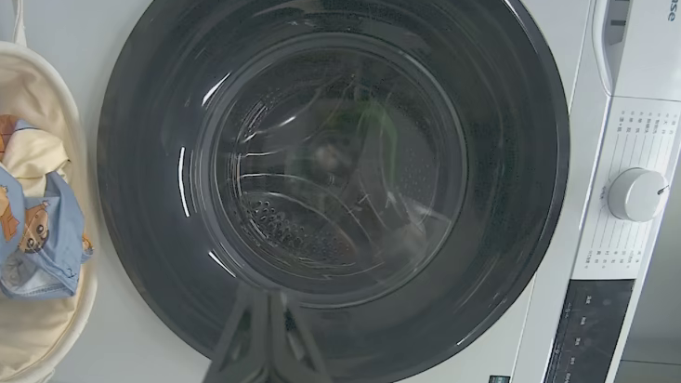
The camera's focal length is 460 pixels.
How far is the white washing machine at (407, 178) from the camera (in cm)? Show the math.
Real span: about 60.3 cm
Opposite edges: (94, 178), (670, 178)
Span in the image = 670 - 94 = 576 px
Distance = focal length * real span / span in the image = 460 * 60.3 / 576 = 48.2 cm
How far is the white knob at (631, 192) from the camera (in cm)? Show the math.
Real span: about 5.5 cm
Opposite edges: (610, 187), (663, 202)
Span in the image = sqrt((663 - 610)^2 + (202 - 187)^2) = 55 px
Distance = focal length * real span / span in the image = 460 * 5.5 / 55 = 46.0 cm
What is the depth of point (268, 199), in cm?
54.3
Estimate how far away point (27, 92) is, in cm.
46.4
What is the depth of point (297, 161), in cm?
52.7
